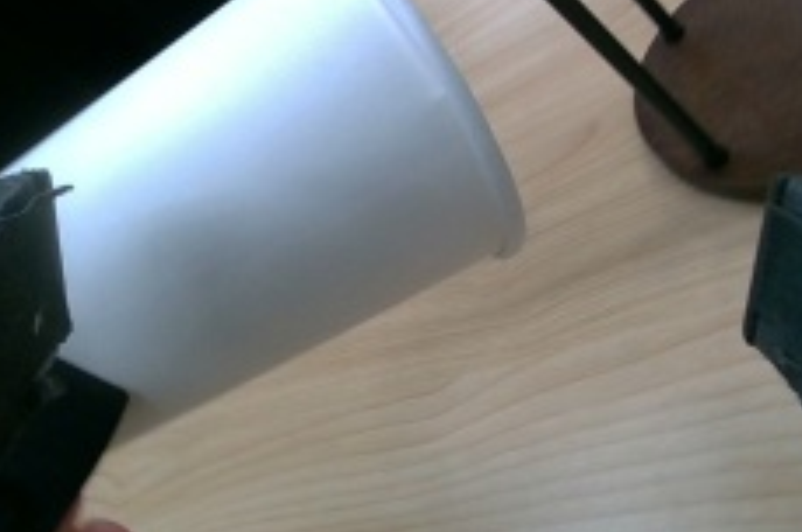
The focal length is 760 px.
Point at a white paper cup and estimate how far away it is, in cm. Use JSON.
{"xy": [285, 169], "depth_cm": 12.1}
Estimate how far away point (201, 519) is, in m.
0.339
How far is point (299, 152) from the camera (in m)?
0.121
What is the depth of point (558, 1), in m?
0.202
